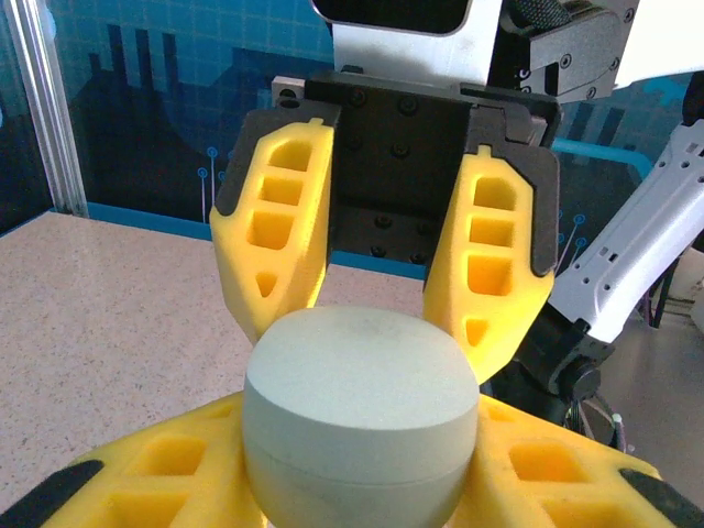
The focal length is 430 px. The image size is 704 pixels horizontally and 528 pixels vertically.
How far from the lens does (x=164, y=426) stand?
0.230ft

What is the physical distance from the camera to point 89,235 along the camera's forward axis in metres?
0.680

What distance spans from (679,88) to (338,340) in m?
0.712

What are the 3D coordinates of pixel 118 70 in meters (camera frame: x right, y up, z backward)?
(-0.366, 0.301, -0.663)

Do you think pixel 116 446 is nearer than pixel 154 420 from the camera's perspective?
Yes

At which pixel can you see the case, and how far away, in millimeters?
(358, 424), 56 millimeters

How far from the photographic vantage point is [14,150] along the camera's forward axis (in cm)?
66.7

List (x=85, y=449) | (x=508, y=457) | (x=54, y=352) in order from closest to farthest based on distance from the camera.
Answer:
1. (x=508, y=457)
2. (x=85, y=449)
3. (x=54, y=352)

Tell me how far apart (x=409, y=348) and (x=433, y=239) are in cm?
8.9

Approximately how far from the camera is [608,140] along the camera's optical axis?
618 millimetres

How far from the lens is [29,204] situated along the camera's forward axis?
713 millimetres

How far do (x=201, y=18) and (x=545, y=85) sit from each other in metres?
0.576

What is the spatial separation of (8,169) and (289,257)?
783 mm

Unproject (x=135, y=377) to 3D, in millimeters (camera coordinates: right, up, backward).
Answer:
(-233, -123, -458)

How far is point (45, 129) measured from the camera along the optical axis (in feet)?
2.275

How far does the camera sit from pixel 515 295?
9.6 centimetres

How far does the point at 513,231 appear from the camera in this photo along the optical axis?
0.342 ft

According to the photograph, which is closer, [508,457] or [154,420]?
[508,457]
